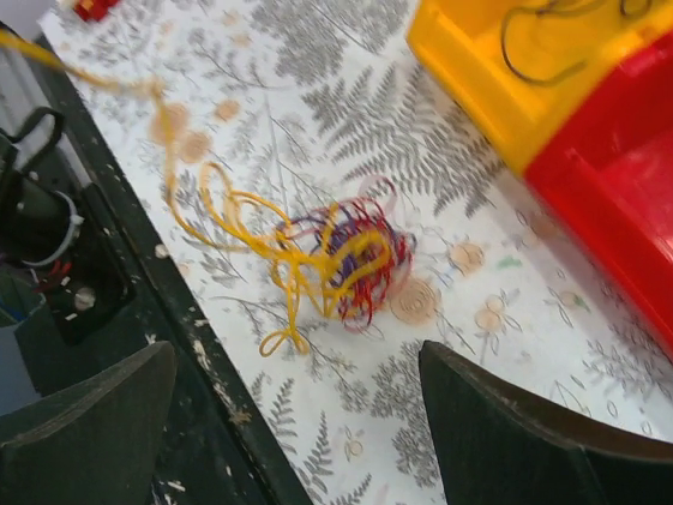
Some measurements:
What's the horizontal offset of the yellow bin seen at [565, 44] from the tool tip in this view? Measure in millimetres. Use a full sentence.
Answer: Compared with the fingertips, the yellow bin sits off to the side by 160 mm to the right.
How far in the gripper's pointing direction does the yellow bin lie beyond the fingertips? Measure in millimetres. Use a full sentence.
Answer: The approach depth from the fingertips to the yellow bin is about 215 mm.
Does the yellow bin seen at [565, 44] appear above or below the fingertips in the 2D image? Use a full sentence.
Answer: In the 2D image, the yellow bin seen at [565, 44] is above the fingertips.
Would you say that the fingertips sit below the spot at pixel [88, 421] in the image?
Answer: No.
